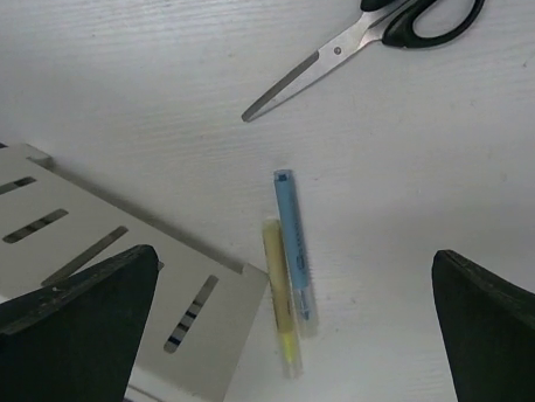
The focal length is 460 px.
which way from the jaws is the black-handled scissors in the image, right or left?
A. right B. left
A.
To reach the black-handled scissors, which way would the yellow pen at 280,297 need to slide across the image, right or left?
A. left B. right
B.
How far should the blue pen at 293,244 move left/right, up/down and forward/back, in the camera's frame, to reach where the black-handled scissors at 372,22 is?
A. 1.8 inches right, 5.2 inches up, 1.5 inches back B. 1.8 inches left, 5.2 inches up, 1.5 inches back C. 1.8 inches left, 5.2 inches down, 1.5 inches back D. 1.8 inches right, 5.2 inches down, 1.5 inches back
A.
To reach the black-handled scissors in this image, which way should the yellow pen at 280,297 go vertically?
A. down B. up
B.
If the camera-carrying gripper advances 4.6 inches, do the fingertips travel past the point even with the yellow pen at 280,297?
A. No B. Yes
B.
